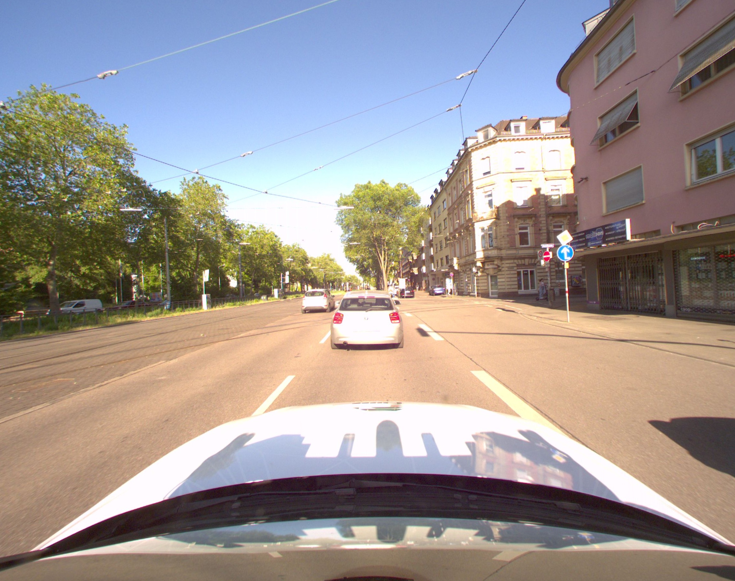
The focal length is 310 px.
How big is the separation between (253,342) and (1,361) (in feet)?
19.3

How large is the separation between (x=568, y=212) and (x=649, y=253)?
19358 millimetres

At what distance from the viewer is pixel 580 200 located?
1640cm

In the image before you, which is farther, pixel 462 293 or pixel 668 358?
pixel 462 293

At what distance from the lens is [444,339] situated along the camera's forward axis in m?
8.75

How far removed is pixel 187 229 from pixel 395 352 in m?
44.2

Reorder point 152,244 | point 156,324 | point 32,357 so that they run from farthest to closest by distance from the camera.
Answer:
point 152,244 → point 156,324 → point 32,357

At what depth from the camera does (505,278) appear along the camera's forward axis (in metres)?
30.3

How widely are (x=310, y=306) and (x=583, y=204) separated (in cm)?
1562

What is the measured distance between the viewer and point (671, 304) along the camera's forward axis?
1162cm

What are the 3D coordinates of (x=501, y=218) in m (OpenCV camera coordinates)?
(13.22, -6.93, 30.25)

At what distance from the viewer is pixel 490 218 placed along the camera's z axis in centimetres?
3016

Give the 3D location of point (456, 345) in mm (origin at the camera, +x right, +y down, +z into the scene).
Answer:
(2223, 1339, 7795)

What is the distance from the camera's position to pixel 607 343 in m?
7.70

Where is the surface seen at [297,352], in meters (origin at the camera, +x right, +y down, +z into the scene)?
(-1.65, 1.44, 7.42)

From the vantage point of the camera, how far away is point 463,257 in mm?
37781

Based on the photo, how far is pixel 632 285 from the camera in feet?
44.1

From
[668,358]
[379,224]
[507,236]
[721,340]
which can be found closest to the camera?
[668,358]

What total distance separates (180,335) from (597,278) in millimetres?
18727

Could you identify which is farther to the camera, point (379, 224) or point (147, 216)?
point (379, 224)

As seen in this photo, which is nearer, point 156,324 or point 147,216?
point 156,324

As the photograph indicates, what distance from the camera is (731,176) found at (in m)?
9.37

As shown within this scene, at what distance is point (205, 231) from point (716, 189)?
48533mm
